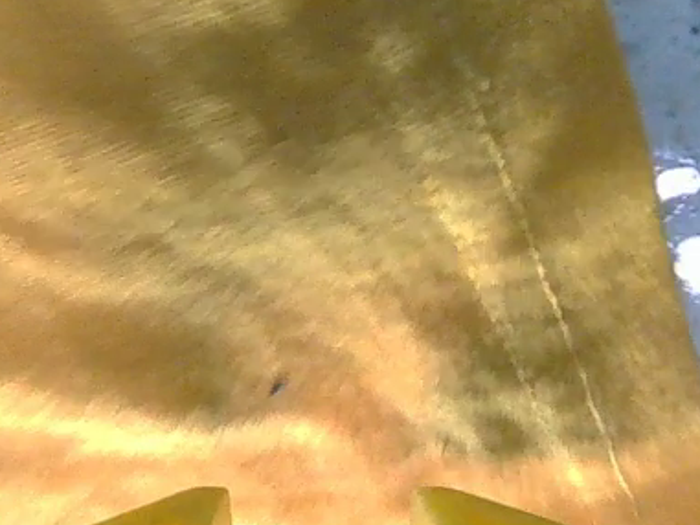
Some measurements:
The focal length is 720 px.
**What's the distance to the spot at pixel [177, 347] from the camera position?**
3.8 inches

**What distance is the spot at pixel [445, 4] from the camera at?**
2.8 inches

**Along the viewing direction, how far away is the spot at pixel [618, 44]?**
2.9 inches

